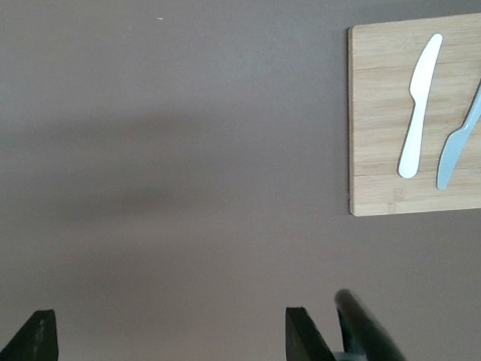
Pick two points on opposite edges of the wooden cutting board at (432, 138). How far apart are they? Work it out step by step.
True size ≈ 23.8 cm
Opposite edges: (431, 18), (433, 210)
Size in the image = √((433 − 431)² + (210 − 18)²) = 192 px
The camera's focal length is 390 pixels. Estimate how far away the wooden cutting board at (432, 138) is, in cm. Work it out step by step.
Distance = focal length × true size / size in the image = 390 × 23.8 / 192 = 48.3 cm
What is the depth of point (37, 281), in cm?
55.7
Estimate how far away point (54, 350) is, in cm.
14.5
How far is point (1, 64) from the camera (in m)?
0.50
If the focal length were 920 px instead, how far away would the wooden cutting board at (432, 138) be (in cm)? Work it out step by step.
Distance = focal length × true size / size in the image = 920 × 23.8 / 192 = 114.0 cm
